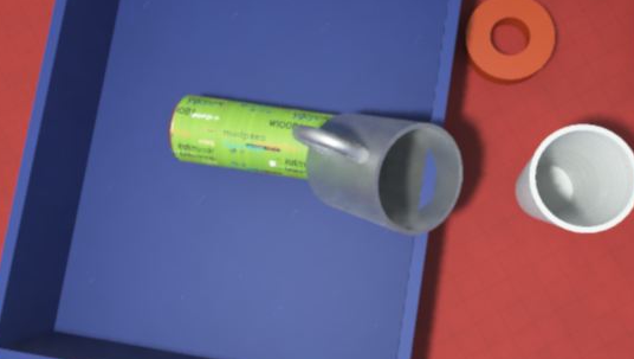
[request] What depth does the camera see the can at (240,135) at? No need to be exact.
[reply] 454 mm.
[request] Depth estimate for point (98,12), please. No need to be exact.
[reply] 508 mm.
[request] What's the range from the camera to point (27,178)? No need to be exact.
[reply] 456 mm.
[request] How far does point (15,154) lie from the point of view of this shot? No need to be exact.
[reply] 542 mm.
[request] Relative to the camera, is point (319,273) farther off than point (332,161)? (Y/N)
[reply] Y.
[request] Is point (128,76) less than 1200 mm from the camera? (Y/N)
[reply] Y.
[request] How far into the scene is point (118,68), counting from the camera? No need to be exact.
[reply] 531 mm.
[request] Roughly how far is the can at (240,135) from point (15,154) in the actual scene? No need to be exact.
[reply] 221 mm.
